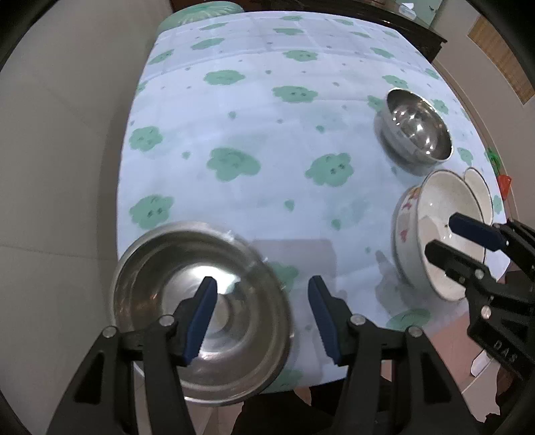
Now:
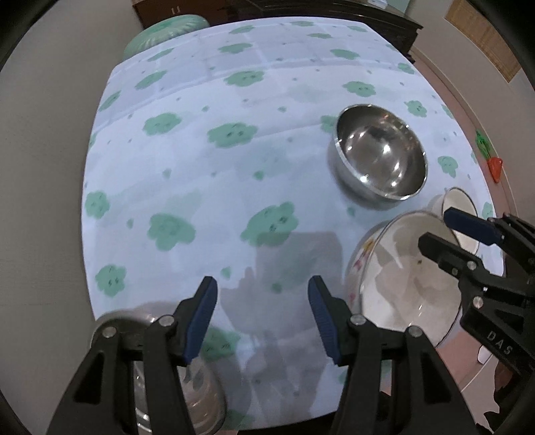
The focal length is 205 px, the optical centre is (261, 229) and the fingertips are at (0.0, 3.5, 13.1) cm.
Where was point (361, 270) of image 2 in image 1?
[412, 208]
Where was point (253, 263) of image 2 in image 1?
[315, 199]
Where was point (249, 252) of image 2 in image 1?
[312, 188]
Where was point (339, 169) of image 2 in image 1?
[385, 134]
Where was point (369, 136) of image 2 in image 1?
[408, 115]
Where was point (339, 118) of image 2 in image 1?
[387, 95]
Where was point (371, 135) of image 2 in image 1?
[409, 114]
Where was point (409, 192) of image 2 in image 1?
[441, 158]
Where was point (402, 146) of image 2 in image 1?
[432, 125]
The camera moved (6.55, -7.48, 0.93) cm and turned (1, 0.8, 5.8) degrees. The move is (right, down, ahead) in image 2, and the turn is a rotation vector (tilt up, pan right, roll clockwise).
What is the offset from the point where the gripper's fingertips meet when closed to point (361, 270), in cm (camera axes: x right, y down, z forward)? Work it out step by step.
In image 1: (412, 208)
Lens distortion: too large to triangulate
Depth by eye ≈ 16.1 cm
Right of the camera ≈ 8.7 cm
Down from the camera ≈ 3.6 cm
Offset = (right, down, depth) − fingertips = (8.7, 3.6, 16.1) − (0.0, 3.5, 13.1) = (8.7, 0.1, 3.0) cm
Between the fingers? no
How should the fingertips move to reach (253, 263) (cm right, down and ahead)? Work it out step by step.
In image 1: (315, 199)
Lens distortion: small
Without the rotation = (315, 199) rotated by (-1, -0.8, -5.8) degrees = (309, 198)
Disparity in y = 198 − 263 = -65 px
Pixels from centre = 198 − 229 = -31 px
Depth = (focal length × move down − pixels from centre × move ahead) / disparity = (205 × (-7.48) − (-31) × 0.93) / (-65) = (-1533.4 − (-28.83)) / (-65) = -1504.57 / (-65) = 23.1 cm
Right of the camera = (x − centre x) × depth / focal length = (253 − 261) × 23.1 / 205 = -0.9 cm
Down from the camera = (y − centre y) × depth / focal length = (263 − 229) × 23.1 / 205 = 3.8 cm
Offset = (right, down, depth) − fingertips = (-0.9, 3.8, 23.1) − (0.0, 3.5, 13.1) = (-0.9, 0.3, 10.0) cm
Between the fingers? no
